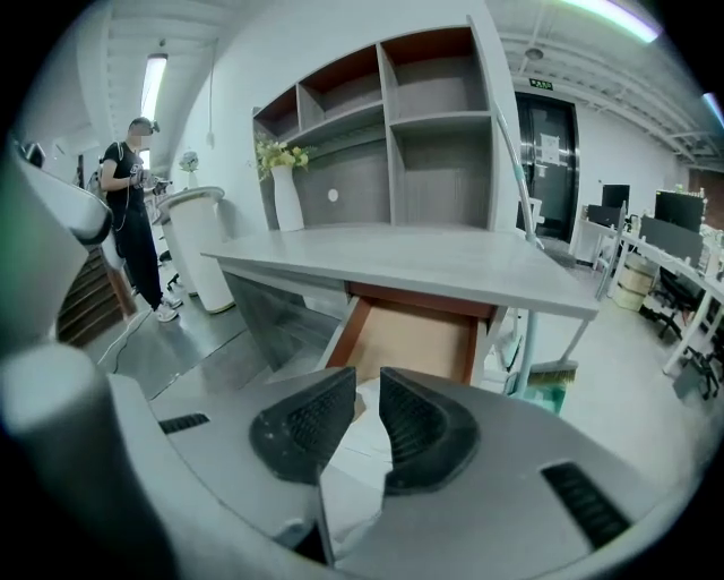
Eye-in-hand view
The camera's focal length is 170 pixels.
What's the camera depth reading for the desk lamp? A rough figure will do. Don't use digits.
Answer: Not visible
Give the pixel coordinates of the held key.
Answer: Can't see any held key
